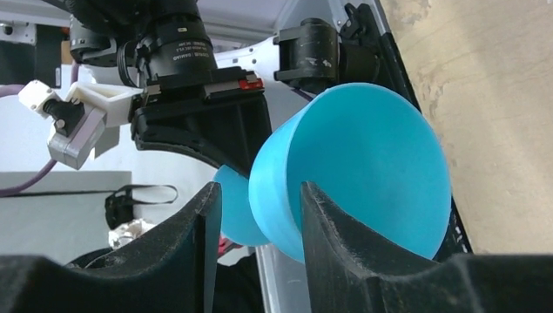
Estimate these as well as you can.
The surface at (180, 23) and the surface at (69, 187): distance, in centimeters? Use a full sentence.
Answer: A string stretched from the surface at (180, 23) to the surface at (69, 187) would measure 264 cm.
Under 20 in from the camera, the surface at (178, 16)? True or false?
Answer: True
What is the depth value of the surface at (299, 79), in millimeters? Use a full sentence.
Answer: Looking through the camera, the surface at (299, 79) is about 472 mm away.
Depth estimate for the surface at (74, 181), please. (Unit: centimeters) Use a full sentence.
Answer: In this image, the depth of the surface at (74, 181) is roughly 253 cm.
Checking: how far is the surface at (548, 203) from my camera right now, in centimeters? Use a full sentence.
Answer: The range from the camera to the surface at (548, 203) is 35 cm.
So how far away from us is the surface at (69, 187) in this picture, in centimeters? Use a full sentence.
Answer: Seen from the camera, the surface at (69, 187) lies at a depth of 254 cm.
